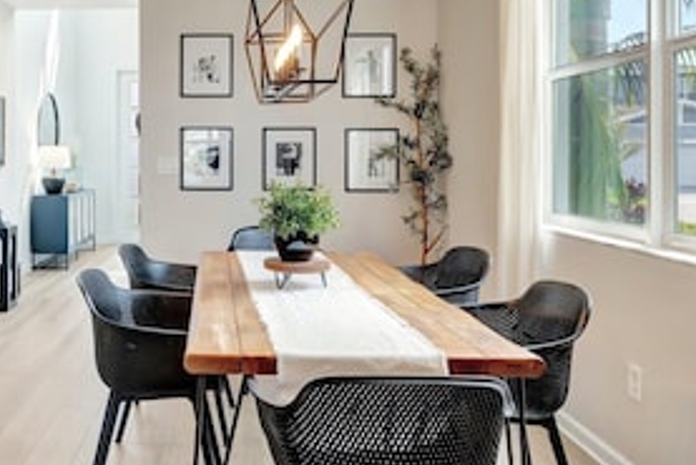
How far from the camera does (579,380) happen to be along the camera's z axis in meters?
3.73

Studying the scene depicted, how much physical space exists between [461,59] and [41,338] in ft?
10.8

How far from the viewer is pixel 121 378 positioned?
2.39 metres

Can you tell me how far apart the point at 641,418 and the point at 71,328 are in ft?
12.0

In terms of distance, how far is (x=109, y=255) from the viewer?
914 centimetres

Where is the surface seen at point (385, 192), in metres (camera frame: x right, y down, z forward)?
(0.23, -0.29, 5.59)

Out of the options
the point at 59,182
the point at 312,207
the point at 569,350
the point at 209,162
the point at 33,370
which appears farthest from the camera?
the point at 59,182

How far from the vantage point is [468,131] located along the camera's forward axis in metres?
5.02

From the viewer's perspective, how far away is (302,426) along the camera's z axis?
1640mm

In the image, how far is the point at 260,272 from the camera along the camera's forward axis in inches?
127

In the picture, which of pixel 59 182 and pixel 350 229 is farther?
pixel 59 182

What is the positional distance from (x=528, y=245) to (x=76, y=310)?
3.53 metres

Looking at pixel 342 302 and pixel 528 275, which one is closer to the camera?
pixel 342 302

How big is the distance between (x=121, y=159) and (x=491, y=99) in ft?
21.0

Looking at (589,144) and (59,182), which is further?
(59,182)

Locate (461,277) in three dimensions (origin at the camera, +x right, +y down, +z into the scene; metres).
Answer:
(0.46, 0.19, 3.53)

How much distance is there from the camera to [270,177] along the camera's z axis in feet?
17.9

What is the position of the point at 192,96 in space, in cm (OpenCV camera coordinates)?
(-112, -97, 532)

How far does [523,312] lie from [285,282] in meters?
0.83

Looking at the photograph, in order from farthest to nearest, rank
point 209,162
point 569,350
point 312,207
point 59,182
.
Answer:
point 59,182 → point 209,162 → point 312,207 → point 569,350

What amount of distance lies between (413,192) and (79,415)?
2906mm

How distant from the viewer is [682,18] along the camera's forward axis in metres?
2.93

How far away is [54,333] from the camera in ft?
16.7
